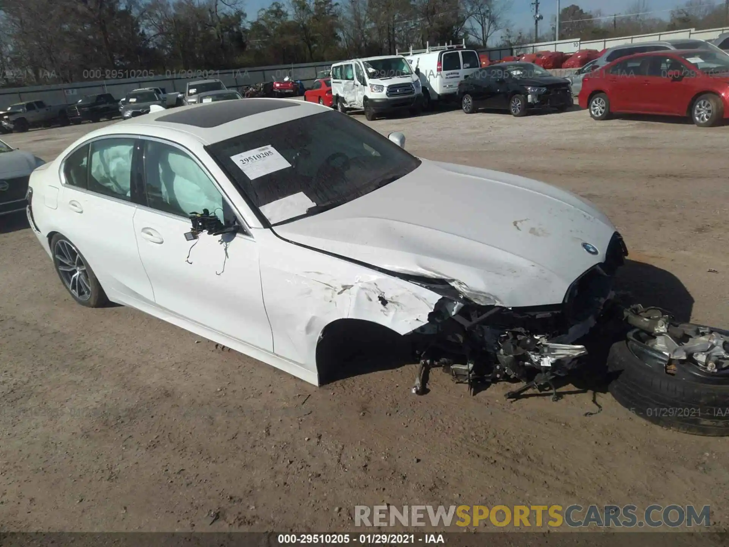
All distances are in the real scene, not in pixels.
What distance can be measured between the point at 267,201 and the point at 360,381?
1.31 metres

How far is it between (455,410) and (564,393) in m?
0.66

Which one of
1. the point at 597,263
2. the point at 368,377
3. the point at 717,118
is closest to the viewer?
the point at 597,263

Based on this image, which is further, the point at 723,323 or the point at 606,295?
the point at 723,323

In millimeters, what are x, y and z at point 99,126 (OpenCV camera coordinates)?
(-13839, -7677, 30297)

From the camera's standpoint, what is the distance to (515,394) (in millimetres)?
3455

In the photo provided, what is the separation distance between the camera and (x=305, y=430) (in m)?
3.42

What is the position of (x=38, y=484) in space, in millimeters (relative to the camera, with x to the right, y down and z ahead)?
(-1817, 1172, 3232)

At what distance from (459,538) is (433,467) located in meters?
0.45

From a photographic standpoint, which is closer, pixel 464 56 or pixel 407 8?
pixel 464 56

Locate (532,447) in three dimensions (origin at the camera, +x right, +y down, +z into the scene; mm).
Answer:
(893, 924, 3080)

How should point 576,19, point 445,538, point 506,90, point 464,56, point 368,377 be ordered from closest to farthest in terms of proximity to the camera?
1. point 445,538
2. point 368,377
3. point 506,90
4. point 464,56
5. point 576,19

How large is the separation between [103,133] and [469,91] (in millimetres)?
15292

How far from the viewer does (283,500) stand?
9.62 ft

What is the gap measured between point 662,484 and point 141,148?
3869 mm

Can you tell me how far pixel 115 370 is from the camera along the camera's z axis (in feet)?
14.2

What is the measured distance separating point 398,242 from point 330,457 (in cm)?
124

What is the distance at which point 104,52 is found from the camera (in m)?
57.8

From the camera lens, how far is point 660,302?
4414mm

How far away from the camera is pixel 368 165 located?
425 centimetres

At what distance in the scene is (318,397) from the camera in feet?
12.1

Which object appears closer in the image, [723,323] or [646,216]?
[723,323]

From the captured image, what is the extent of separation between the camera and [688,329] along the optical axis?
316cm
